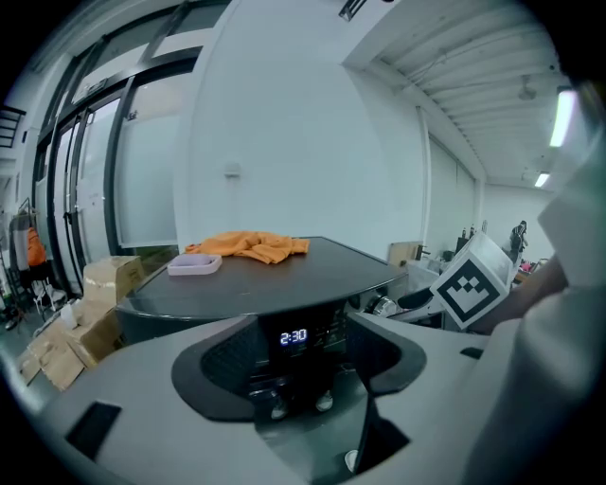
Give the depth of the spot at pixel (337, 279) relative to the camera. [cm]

The camera is 27.2cm from the spot at pixel (337, 279).

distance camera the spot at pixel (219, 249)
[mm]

Close to 404mm.

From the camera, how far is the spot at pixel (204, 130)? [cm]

Somewhere near 65.6cm.

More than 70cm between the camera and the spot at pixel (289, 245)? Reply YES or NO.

NO

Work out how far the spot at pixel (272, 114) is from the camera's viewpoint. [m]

The depth is 0.750m.

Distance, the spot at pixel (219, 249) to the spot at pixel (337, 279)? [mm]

Just about 354mm.

